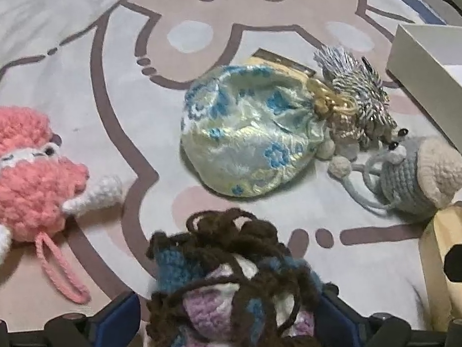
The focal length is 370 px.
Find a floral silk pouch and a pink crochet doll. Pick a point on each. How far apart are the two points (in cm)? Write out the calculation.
Floral silk pouch: pixel (249, 143), depth ≈ 21.9 cm
Pink crochet doll: pixel (20, 177), depth ≈ 17.4 cm
Offset in the image plane ≈ 12.4 cm
Depth offset = 21.9 - 17.4 = 4.5 cm
Distance = √(offset in the image plane² + depth offset²) = √(12.4² + 4.5²) = 13.2 cm
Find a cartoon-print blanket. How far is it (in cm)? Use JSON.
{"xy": [55, 48], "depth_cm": 32.0}
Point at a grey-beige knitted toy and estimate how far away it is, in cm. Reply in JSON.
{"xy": [418, 173], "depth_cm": 20.0}
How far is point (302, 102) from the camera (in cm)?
22.9
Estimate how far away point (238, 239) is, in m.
0.14
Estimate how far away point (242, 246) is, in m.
0.14
